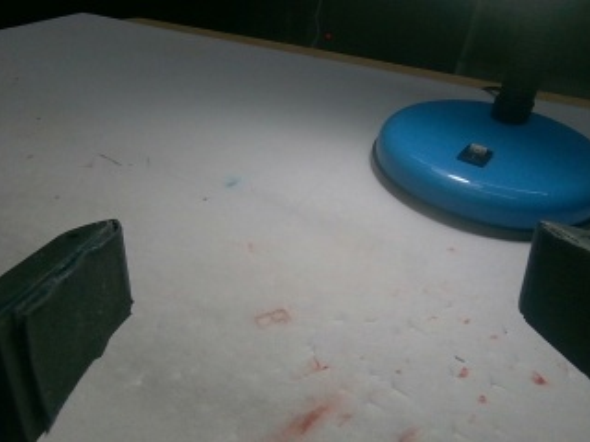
Input: Need depth of the lamp @ (493, 161) from the camera.
(1) 0.229 m
(2) 0.371 m
Output: 1
Input: Need depth of the point at (373, 360) from the camera.
(1) 0.153 m
(2) 0.074 m
(3) 0.653 m
(4) 0.316 m
Output: 1
Input: Need depth of the point at (231, 39) from the camera.
(1) 0.520 m
(2) 0.928 m
Output: 1
Input: Need depth of the point at (222, 284) from the camera.
(1) 0.320 m
(2) 0.180 m
(3) 0.101 m
Output: 2
Input: Need depth of the point at (255, 157) from the camera.
(1) 0.272 m
(2) 1.242 m
(3) 0.582 m
(4) 2.653 m
Output: 1
